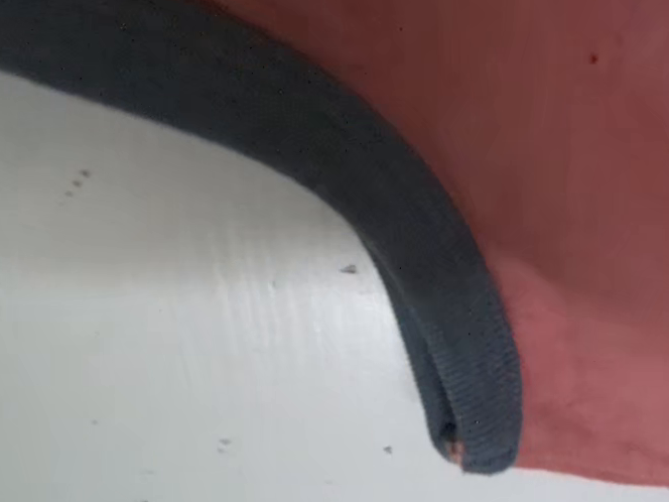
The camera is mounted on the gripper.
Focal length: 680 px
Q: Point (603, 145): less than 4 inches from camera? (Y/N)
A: N.
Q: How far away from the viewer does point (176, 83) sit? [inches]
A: 5.3 inches.
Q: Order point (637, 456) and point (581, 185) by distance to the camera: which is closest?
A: Point (581, 185).
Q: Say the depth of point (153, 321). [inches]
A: 6.4 inches.
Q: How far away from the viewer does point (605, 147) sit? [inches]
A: 4.9 inches.
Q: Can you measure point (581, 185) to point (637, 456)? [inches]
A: 2.6 inches.
